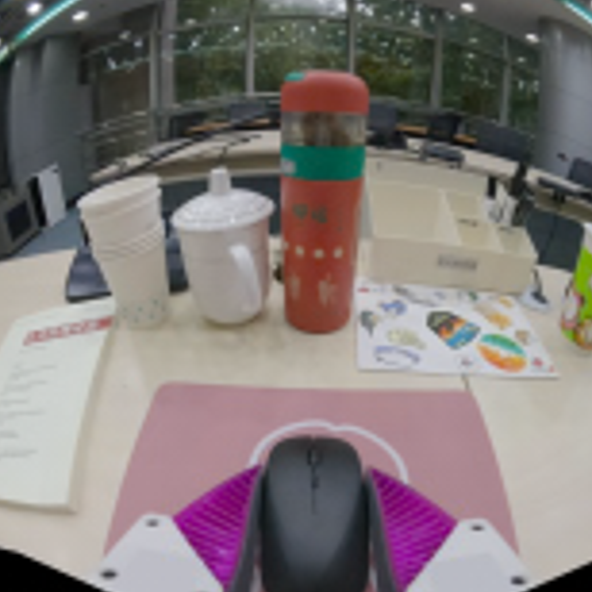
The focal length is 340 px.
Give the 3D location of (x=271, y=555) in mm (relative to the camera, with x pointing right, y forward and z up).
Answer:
(-12, 105, -103)

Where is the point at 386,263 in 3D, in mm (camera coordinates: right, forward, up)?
(101, 372, 39)

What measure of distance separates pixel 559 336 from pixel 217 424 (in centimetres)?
37.7

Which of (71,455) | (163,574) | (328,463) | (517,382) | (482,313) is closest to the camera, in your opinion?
(163,574)

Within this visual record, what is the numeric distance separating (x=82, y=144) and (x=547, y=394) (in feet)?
18.88

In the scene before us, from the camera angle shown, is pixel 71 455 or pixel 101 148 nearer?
pixel 71 455

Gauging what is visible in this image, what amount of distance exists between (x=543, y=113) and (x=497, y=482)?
4.45 metres

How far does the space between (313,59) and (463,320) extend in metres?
4.94

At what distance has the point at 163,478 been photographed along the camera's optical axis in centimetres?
18.5

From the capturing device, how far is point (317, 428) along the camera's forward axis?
0.725 feet

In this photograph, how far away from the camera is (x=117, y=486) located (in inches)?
7.01

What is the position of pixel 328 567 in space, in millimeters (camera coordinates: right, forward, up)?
(11, 98, -103)

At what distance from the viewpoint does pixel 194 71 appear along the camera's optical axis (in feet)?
12.65

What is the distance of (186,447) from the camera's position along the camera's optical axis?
0.21m

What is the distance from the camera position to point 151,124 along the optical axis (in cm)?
406.2

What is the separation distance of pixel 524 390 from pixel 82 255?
54.7 centimetres

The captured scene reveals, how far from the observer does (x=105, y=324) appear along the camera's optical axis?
1.031 ft

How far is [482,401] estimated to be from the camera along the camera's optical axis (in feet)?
0.77

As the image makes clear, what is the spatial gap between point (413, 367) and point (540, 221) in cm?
295.7

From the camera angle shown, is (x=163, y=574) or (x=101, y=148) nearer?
(x=163, y=574)

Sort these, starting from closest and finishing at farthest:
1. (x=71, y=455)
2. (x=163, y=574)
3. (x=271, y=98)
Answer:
1. (x=163, y=574)
2. (x=71, y=455)
3. (x=271, y=98)

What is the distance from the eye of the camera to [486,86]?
387.2cm

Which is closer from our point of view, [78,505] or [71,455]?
[78,505]
